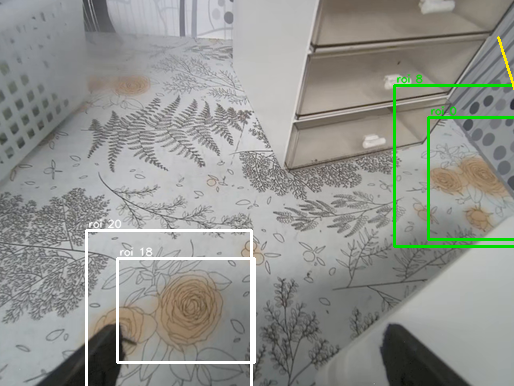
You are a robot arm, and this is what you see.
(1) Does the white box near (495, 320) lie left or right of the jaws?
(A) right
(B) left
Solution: A
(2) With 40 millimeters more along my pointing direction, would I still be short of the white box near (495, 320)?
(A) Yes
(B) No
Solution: B
